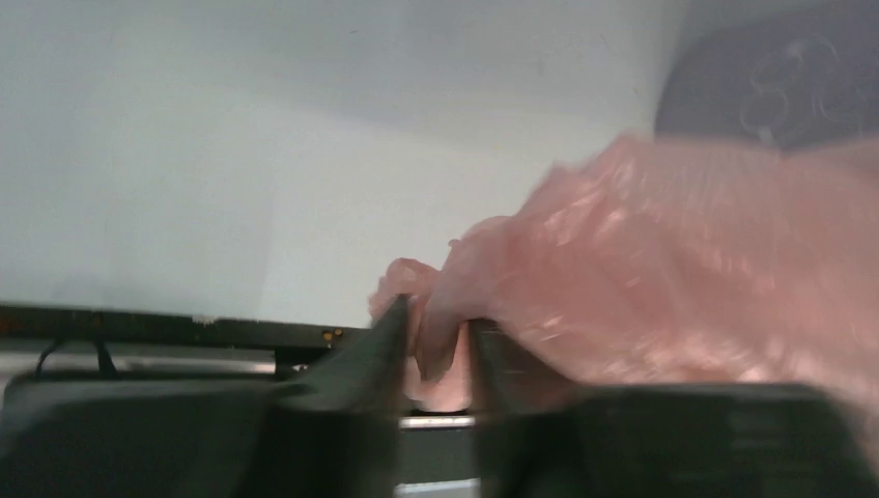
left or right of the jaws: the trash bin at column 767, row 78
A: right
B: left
A
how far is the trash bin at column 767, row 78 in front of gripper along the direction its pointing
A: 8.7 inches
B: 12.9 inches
A
